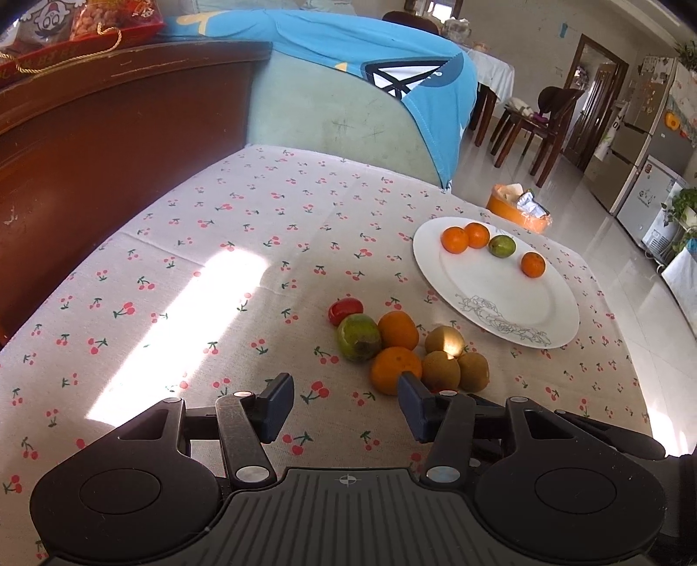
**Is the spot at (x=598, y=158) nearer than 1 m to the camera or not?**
Nope

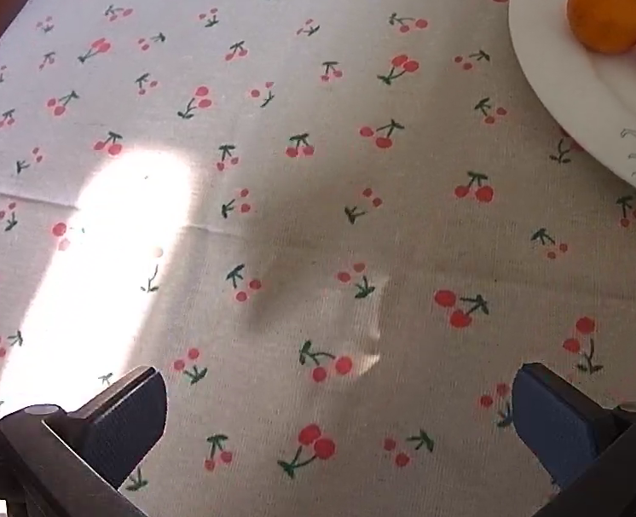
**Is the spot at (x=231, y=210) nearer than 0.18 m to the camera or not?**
Nope

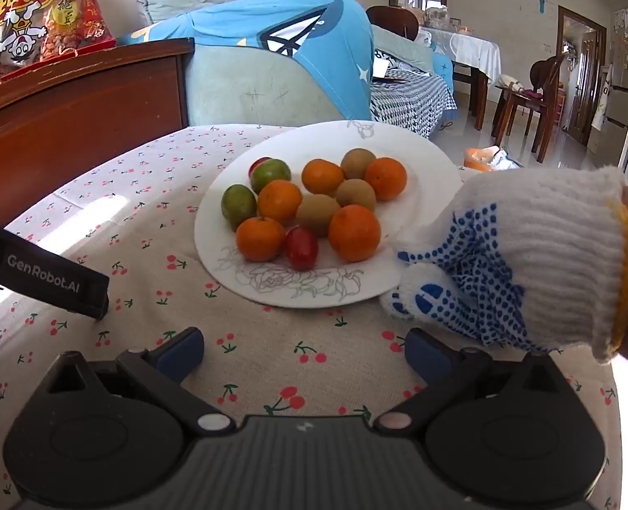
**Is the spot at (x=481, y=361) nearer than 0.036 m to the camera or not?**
Nope

